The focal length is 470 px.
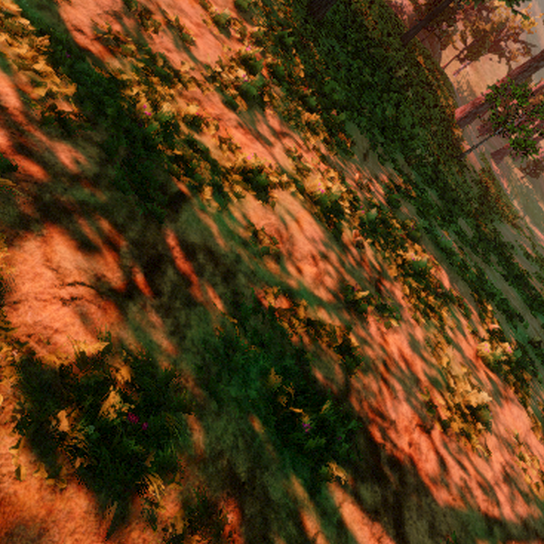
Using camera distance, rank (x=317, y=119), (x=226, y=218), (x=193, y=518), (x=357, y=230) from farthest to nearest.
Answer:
1. (x=317, y=119)
2. (x=357, y=230)
3. (x=226, y=218)
4. (x=193, y=518)

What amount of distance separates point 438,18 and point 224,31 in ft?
83.9

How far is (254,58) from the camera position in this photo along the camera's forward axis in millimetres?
10804

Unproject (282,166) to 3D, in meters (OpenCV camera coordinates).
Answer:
(0.22, -2.18, 9.43)

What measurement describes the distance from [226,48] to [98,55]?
4254 mm

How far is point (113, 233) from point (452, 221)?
51.0ft

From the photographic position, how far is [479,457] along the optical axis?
8.43 m

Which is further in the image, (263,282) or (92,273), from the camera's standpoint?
(263,282)

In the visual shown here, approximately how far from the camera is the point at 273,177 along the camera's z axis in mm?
8731

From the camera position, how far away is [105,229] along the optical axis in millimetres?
4871

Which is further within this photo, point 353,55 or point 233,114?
point 353,55

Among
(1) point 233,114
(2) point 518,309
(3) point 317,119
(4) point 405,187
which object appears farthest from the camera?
(2) point 518,309

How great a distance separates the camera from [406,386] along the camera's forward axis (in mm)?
8021

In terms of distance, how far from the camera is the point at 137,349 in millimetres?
4291

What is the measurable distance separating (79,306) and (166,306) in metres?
1.01

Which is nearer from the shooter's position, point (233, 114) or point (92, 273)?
point (92, 273)

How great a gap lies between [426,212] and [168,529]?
13275 millimetres

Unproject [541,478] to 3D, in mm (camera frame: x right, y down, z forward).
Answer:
(5285, 3946, 9711)

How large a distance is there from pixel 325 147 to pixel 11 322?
9.96m

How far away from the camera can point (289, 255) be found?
25.2ft

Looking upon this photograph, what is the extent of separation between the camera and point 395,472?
6.52 m

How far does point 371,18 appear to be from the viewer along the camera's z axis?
22.2m

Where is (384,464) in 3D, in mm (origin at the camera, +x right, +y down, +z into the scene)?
(1462, 2429, 6447)
